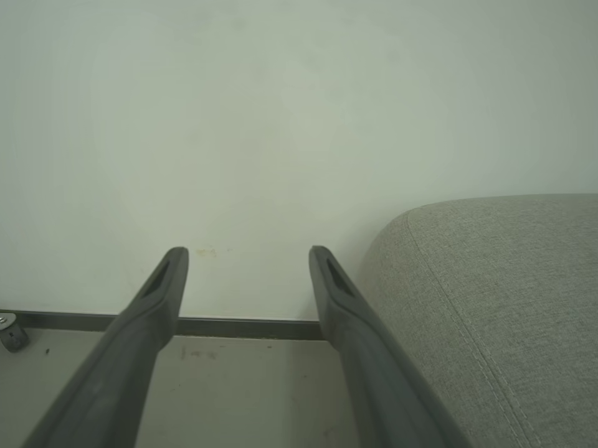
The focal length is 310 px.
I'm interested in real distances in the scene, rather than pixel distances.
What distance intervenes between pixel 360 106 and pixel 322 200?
130mm

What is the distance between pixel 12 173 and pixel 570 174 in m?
0.791

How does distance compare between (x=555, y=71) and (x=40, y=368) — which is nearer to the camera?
(x=555, y=71)

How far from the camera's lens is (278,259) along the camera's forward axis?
1.645 feet

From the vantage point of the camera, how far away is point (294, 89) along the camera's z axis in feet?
1.244

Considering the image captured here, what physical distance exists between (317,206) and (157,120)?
0.814 feet

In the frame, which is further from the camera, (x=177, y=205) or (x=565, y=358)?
(x=177, y=205)

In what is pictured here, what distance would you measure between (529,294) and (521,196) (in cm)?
20.0

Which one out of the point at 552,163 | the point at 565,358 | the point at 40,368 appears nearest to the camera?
the point at 565,358

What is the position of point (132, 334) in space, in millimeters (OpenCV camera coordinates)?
(-40, 27, 68)

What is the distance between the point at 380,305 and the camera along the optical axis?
0.320 m

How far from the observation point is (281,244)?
487 mm

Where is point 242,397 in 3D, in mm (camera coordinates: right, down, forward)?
(-94, 293, 490)

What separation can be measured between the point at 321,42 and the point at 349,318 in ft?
1.167

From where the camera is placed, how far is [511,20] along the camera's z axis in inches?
13.62

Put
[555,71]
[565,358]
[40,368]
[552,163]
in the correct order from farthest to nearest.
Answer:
[40,368]
[552,163]
[555,71]
[565,358]

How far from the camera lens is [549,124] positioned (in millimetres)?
395

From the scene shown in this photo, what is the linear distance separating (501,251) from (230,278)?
38.8cm

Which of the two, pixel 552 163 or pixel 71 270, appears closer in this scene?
pixel 552 163

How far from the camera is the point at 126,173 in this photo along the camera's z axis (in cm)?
43.0

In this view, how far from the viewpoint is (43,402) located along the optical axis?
1.489 feet

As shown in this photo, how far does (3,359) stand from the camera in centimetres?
52.1

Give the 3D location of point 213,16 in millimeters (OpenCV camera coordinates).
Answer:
(-95, -230, 343)
